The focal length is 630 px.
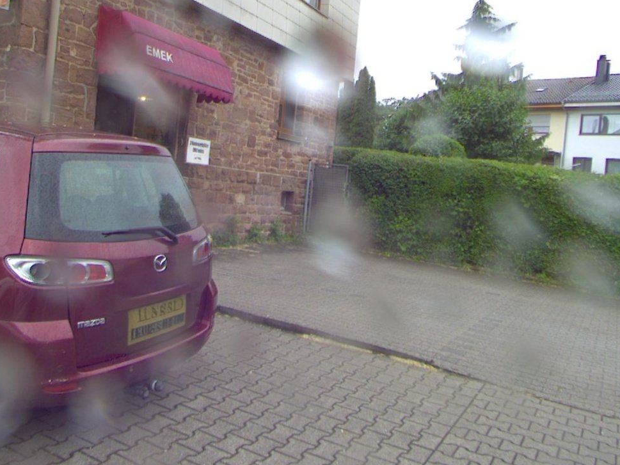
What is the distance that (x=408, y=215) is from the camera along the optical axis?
1301 cm

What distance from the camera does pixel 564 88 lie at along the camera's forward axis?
44417 mm

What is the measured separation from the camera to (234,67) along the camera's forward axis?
11.2 m

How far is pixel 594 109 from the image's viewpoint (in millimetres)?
40104

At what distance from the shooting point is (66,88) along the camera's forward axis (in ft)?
25.7

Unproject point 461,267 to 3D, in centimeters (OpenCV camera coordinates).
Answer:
(290, 63, 1246)

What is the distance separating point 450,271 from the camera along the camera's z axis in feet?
39.7

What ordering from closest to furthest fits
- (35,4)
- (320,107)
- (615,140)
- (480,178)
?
(35,4)
(480,178)
(320,107)
(615,140)

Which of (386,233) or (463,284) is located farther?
(386,233)

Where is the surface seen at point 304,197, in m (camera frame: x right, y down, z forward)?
(-0.13, -0.75, 14.12)

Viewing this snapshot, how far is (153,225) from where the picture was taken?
339 centimetres

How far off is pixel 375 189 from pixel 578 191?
385cm

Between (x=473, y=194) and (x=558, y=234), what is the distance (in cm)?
166

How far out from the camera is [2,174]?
2.87 metres

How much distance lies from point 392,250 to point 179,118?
5240mm

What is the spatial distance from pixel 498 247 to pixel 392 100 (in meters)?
46.9

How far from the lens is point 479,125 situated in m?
18.2

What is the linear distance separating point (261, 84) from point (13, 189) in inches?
382

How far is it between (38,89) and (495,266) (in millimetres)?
8737

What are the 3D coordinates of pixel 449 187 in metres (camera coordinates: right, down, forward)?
(2.75, -0.86, 12.63)

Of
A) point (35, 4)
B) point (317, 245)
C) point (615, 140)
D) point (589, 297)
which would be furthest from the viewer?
point (615, 140)

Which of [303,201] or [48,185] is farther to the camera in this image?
[303,201]
